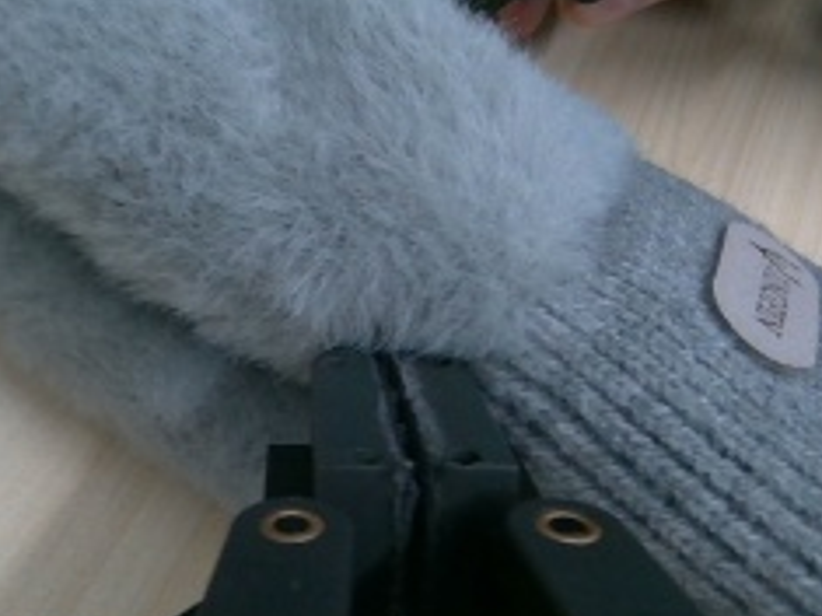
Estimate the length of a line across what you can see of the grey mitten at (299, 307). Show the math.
Actual size ≈ 9.3 cm
Edge pixels: (180, 467), (500, 38)
Apparent size = √((500 − 180)² + (467 − 38)²) = 535 px
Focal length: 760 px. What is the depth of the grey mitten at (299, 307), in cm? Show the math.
Distance from the camera = focal length × actual size ÷ apparent size = 760 × 9.3 ÷ 535 = 13.2 cm
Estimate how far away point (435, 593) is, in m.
0.082
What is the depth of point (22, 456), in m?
0.145
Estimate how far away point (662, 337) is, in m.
0.123
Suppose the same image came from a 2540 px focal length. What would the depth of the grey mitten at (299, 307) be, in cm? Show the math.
Distance from the camera = focal length × actual size ÷ apparent size = 2540 × 9.3 ÷ 535 = 44.2 cm
